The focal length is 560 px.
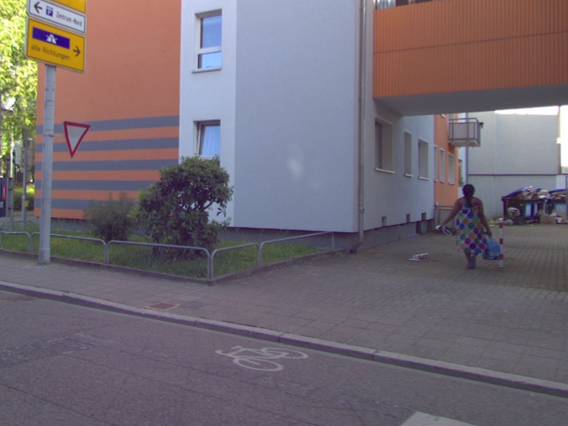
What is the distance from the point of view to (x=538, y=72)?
1301 cm

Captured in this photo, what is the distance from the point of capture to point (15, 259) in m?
10.8

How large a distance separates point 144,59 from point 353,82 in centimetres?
583

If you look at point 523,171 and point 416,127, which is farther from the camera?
point 523,171

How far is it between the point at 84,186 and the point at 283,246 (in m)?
7.10

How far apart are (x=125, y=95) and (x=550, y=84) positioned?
10170 millimetres

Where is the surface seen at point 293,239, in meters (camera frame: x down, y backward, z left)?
(0.48, -11.22, -0.15)

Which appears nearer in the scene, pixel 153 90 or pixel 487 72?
pixel 487 72

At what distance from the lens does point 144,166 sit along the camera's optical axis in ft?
49.1

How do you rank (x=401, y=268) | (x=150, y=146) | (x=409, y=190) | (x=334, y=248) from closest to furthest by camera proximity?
(x=401, y=268) < (x=334, y=248) < (x=150, y=146) < (x=409, y=190)

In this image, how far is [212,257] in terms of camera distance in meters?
10.2

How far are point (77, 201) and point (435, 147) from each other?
1455 centimetres

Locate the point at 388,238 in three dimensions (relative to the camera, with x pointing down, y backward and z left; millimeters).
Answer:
(662, -16876, -2867)

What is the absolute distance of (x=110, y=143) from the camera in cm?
1538

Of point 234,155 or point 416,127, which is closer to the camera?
point 234,155

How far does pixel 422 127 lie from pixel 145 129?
10460mm

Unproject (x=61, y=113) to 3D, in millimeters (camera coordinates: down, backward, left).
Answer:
(-2912, -16133, 6704)

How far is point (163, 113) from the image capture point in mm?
14679

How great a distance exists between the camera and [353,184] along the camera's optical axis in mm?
12865

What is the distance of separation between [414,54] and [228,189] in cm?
644

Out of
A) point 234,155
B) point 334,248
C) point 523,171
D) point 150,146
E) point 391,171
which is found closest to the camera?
point 334,248

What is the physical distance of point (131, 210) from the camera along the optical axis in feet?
40.0

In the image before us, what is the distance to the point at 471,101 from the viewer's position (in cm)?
1523
